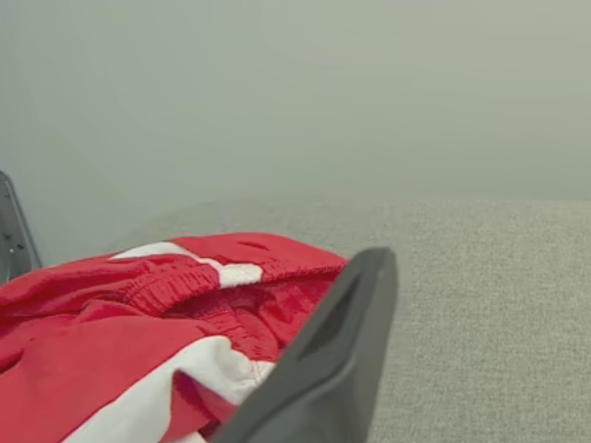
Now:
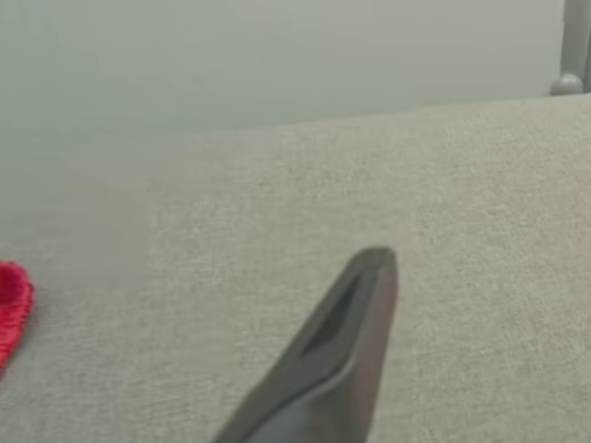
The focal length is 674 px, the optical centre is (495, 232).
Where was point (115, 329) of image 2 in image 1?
[440, 328]
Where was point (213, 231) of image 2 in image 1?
[511, 270]
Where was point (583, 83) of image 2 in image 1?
out of view
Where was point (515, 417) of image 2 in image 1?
out of view
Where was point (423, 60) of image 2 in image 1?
out of view
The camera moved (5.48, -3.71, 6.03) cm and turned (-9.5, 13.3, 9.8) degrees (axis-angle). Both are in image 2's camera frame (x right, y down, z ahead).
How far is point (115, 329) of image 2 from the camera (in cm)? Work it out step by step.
In image 1: (440, 328)
Lens distortion: small
Corrected for the turn = (440, 328) rotated by (9.5, -13.3, -9.8) degrees = (287, 239)
Disparity in x = 287 - 115 = 172 px
Pixels from centre = 287 - 495 = -208 px
Depth = (focal length * move right - pixels from centre * move ahead) / disparity = (674 * 5.48 - (-208) * 6.03) / 172 = (3693.52 - (-1254.24)) / 172 = 4947.76 / 172 = 28.8 cm
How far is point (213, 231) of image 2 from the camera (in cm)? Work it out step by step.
In image 1: (511, 270)
Lens distortion: small
Corrected for the turn = (511, 270) rotated by (9.5, -13.3, -9.8) degrees = (349, 168)
Disparity in x = 349 - 213 = 136 px
Pixels from centre = 349 - 495 = -146 px
Depth = (focal length * move right - pixels from centre * move ahead) / disparity = (674 * 5.48 - (-146) * 6.03) / 136 = (3693.52 - (-880.38)) / 136 = 4573.9 / 136 = 33.6 cm
